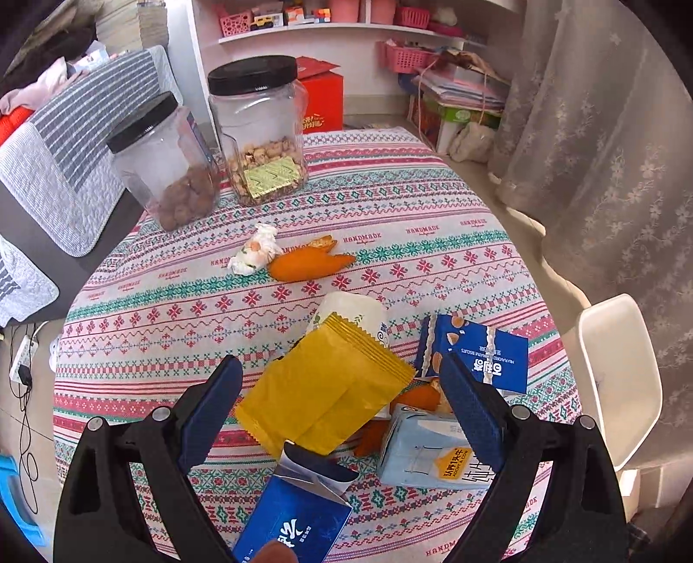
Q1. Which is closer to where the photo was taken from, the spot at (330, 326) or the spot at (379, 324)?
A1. The spot at (330, 326)

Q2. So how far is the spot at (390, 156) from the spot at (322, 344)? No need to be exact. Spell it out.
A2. Thirty-three centimetres

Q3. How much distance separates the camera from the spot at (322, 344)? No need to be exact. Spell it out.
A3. Fourteen centimetres

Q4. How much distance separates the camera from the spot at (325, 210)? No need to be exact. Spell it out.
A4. Twenty-nine centimetres

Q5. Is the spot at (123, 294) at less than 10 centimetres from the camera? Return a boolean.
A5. False

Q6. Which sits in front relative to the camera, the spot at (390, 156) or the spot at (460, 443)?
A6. The spot at (460, 443)

